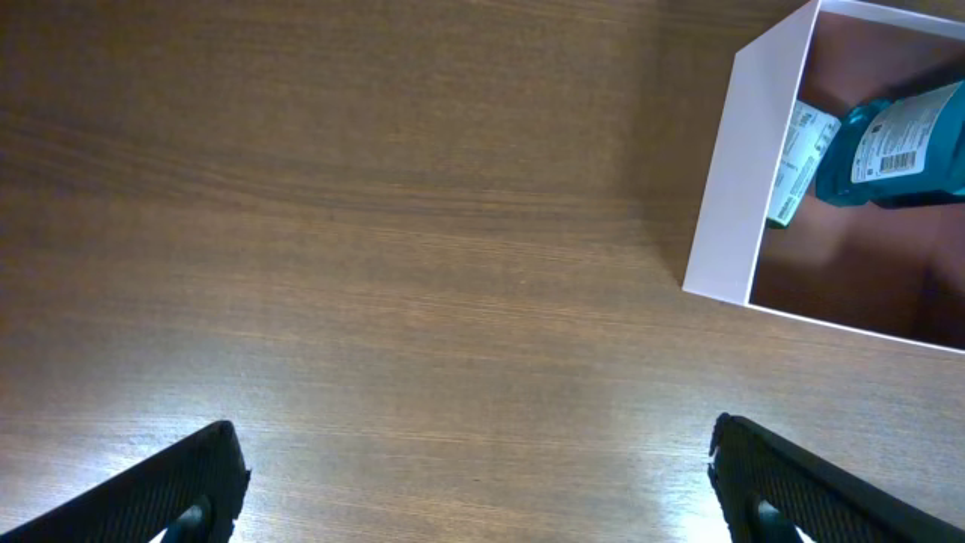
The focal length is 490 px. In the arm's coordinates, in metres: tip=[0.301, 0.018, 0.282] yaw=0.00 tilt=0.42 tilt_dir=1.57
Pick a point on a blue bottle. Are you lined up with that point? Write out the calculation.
Blue bottle: at (893, 165)
Going straight down, the gripper lands at: (482, 301)
Offset right in the picture ≈ 0.262 m
Offset up in the picture ≈ 0.099 m
Picture right, in the arm's axes = (cos(yaw), sin(yaw)) = (cos(0.00), sin(0.00)) = (1.000, 0.000)
Picture up, in the arm's axes = (-sin(yaw), cos(yaw)) = (0.000, 1.000)
Move = offset right * picture right + offset up * picture up = 0.262 * (1.000, 0.000) + 0.099 * (0.000, 1.000) = (0.262, 0.099) m
New position = tip + move = (0.301, 0.018) + (0.262, 0.099) = (0.563, 0.117) m
Distance to move = sqrt(0.262^2 + 0.099^2) = 0.280 m
Lined up (within 0.02 m)? 0.280 >= 0.02, so no
